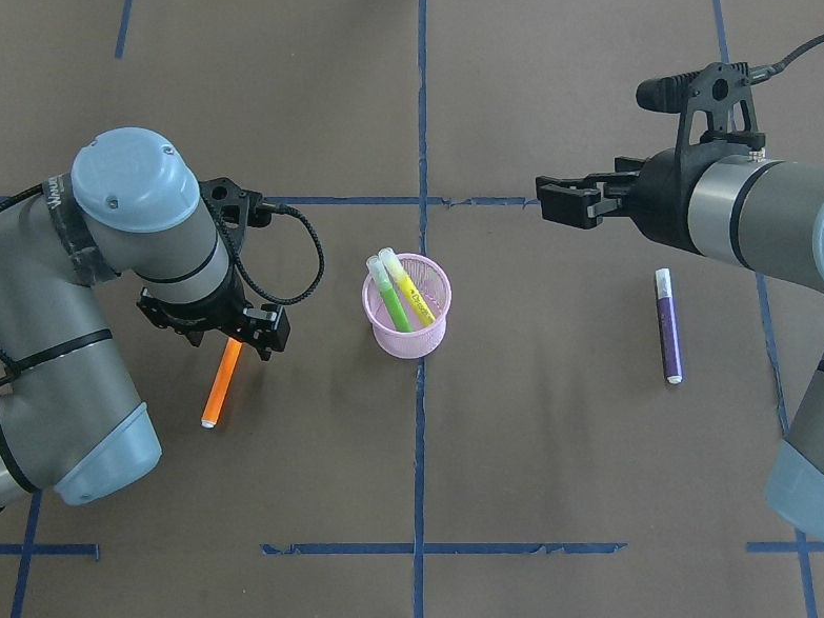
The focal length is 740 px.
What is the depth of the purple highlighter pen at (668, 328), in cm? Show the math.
True size ≈ 13.5 cm
Opposite edges: (662, 270), (675, 385)
Apparent size = √((675 - 662)² + (385 - 270)²) = 116 px
Depth = focal length × true size / apparent size = 740 × 13.5 / 116 = 86.1 cm
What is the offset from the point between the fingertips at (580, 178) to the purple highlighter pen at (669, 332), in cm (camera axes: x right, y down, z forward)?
13.0, 15.1, 15.2
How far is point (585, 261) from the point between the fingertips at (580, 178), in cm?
20.7
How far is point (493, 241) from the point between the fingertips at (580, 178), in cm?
22.0
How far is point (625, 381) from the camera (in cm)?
82.1
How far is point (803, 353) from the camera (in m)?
0.832
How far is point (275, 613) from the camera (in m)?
0.736
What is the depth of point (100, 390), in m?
0.523
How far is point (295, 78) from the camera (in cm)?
96.0
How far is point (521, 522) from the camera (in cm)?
76.5
